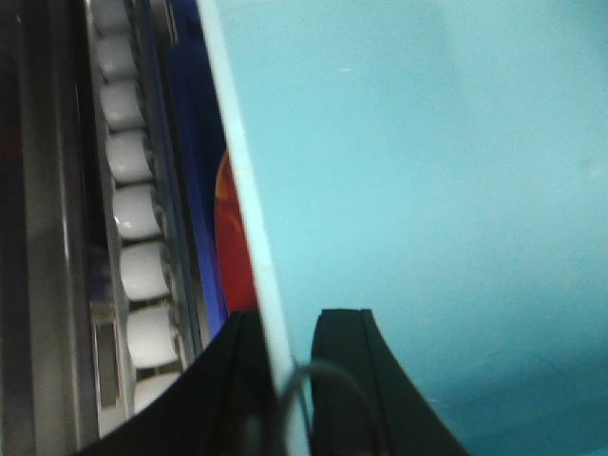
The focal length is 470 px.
<question>I want to know how far the spot at x=459, y=80 is from the spot at x=337, y=374. Give it in millimetres.</question>
<answer>182</answer>
<question>How far is it from the spot at x=232, y=368 over to the spot at x=446, y=238 (millimetres)?</question>
<answer>146</answer>
<question>How much distance separates the camera from the spot at x=446, y=238 (millimetres)?</question>
<answer>208</answer>
<question>Which is farther from the spot the photo was taken from, the spot at x=493, y=75 or the spot at x=232, y=368?</question>
<answer>spot at x=493, y=75</answer>
